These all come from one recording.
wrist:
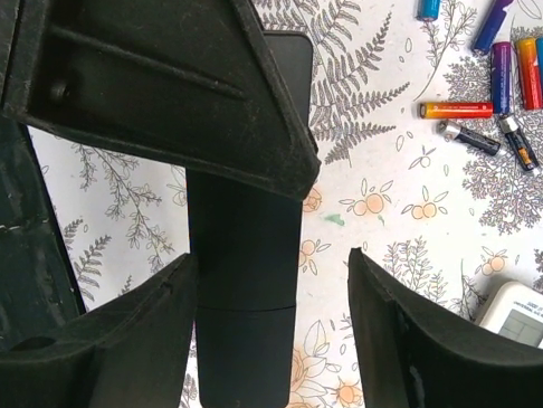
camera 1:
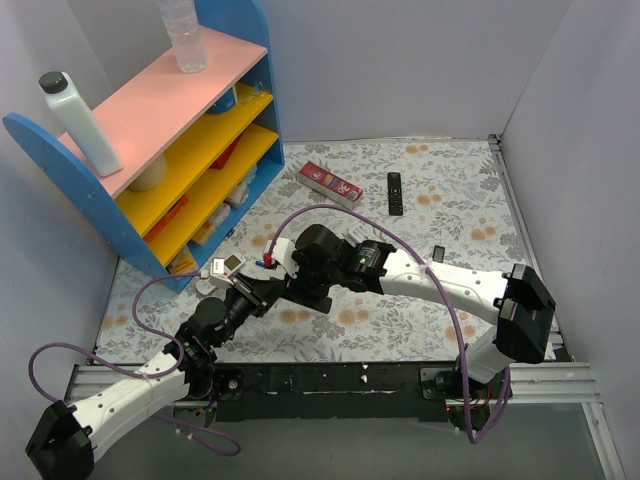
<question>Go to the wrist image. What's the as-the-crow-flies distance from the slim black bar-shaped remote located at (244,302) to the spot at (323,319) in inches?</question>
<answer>Approx. 5.9 in</answer>
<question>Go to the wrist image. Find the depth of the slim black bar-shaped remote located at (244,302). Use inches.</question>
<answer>Approx. 6.1 in</answer>
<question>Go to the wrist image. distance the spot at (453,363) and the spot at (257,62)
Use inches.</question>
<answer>Approx. 3.4 in</answer>
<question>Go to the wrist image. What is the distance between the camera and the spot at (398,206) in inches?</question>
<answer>Approx. 11.1 in</answer>
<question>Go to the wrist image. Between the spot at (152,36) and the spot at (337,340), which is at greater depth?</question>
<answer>The spot at (337,340)</answer>
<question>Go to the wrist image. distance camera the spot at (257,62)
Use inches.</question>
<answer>Approx. 4.5 in</answer>
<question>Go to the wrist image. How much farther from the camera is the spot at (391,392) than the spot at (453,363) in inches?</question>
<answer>Approx. 1.3 in</answer>
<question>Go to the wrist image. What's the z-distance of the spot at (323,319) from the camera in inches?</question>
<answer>Approx. 11.4 in</answer>
